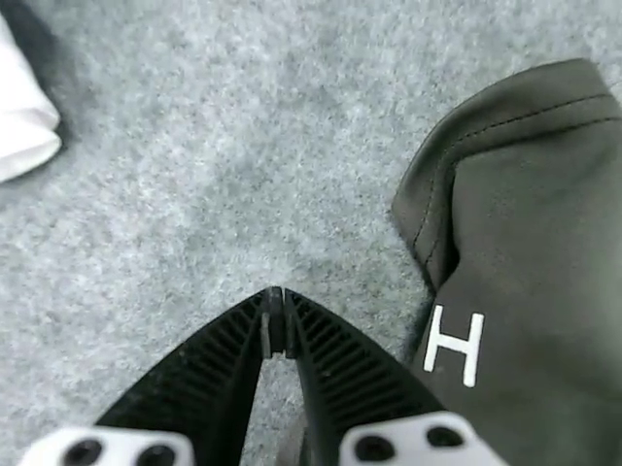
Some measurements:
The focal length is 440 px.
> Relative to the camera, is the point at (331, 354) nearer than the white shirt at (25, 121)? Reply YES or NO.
YES.
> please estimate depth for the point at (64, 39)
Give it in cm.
12.4 centimetres.
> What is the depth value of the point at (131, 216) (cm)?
13.3 centimetres.
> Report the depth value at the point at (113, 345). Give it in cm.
14.2 centimetres.
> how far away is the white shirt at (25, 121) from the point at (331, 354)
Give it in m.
0.105 metres.
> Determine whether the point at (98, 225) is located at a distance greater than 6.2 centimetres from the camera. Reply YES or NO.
YES.
